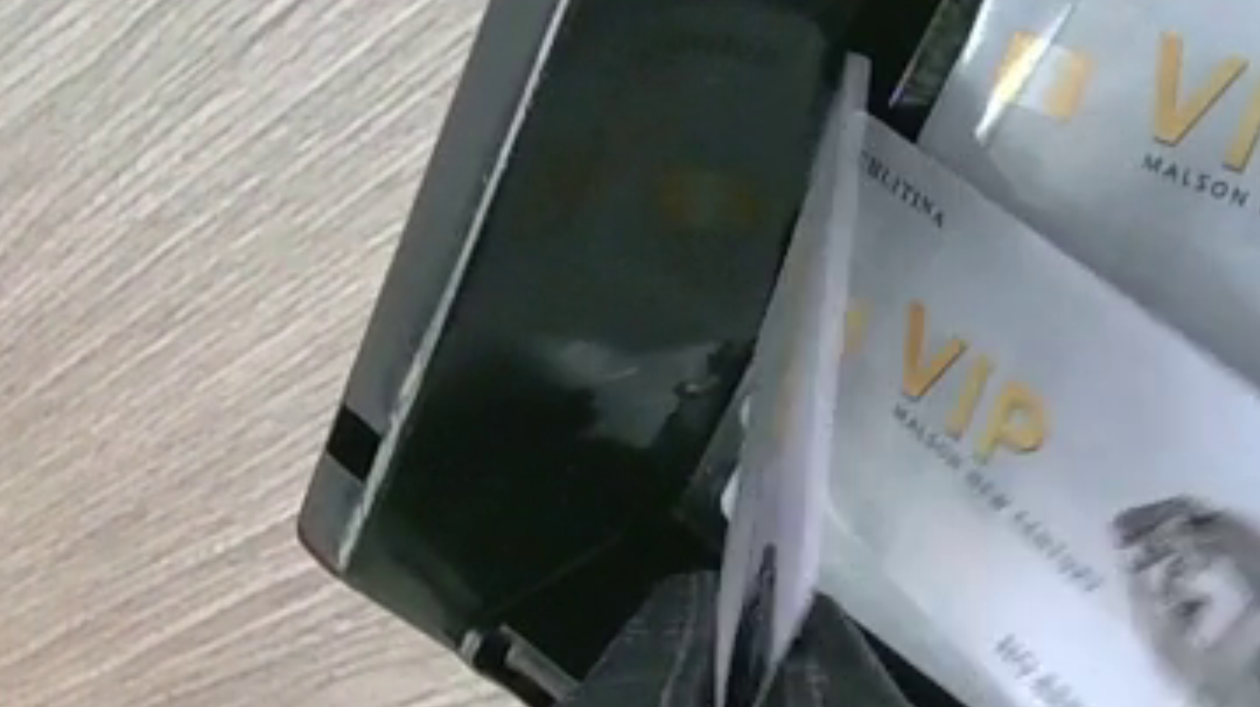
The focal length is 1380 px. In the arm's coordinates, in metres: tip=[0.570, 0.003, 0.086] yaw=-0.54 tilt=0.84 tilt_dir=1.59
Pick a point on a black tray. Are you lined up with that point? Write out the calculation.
Black tray: pixel (516, 281)
Spot straight below the gripper: (925, 525)
Error right in the picture ≈ -0.022 m
Error up in the picture ≈ 0.036 m
Picture right, in the arm's axes = (cos(yaw), sin(yaw)) = (cos(-0.54), sin(-0.54)) = (0.858, -0.514)
Picture up, in the arm's axes = (-sin(yaw), cos(yaw)) = (0.514, 0.858)
Move = error right * picture right + error up * picture up = -0.022 * (0.858, -0.514) + 0.036 * (0.514, 0.858) = (0.000, 0.042) m
Target = tip + move = (0.570, 0.003) + (0.000, 0.042) = (0.570, 0.045) m
Length of the move = sqrt(0.000^2 + 0.042^2) = 0.042 m
Lined up (within 0.02 m)? 0.042 >= 0.02, so no
